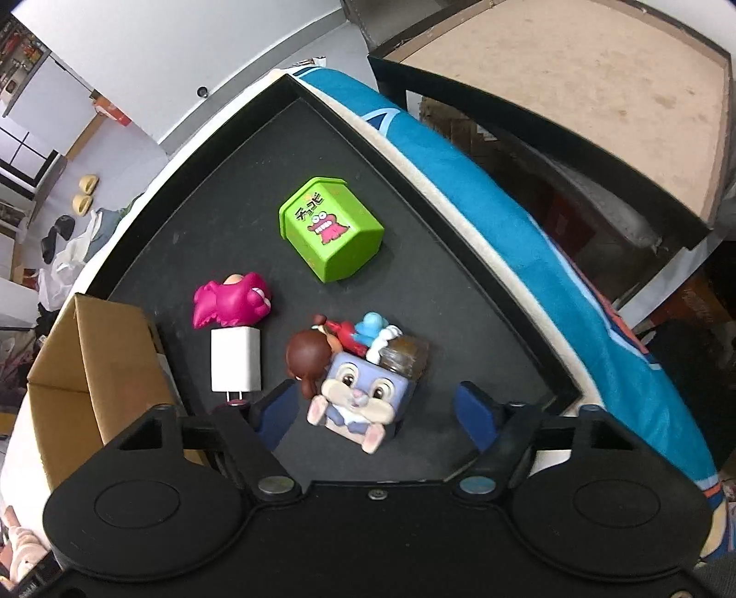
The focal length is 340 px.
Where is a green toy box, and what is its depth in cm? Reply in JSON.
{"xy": [336, 235], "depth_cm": 19.7}
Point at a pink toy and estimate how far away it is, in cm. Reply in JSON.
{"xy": [238, 301], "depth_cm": 22.4}
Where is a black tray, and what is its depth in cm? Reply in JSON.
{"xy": [210, 225], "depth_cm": 29.3}
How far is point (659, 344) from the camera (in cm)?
39.8
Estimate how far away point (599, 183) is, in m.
0.217
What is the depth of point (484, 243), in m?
0.196
